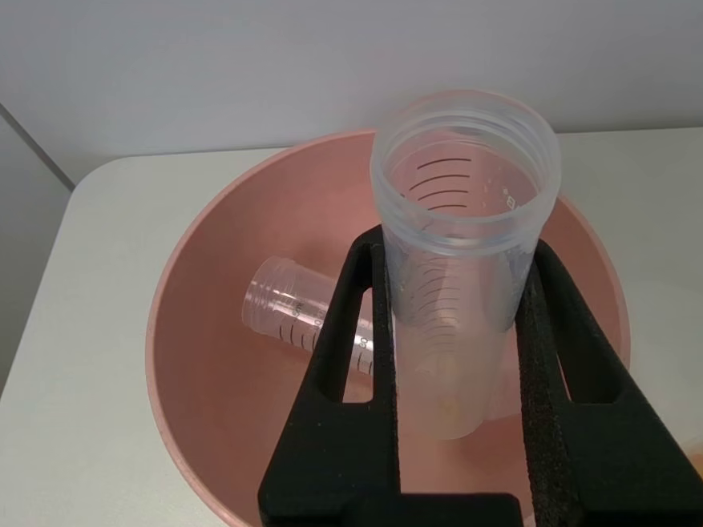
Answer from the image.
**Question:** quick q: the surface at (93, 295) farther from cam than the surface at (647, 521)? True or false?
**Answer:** True

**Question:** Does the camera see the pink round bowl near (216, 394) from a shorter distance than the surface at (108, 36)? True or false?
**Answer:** True

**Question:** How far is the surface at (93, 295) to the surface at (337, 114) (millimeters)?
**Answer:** Roughly 153 millimetres

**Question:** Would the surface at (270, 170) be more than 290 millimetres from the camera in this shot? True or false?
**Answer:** False

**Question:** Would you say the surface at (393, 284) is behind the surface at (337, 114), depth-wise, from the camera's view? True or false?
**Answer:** False

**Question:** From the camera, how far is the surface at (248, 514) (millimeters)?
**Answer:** Roughly 140 millimetres

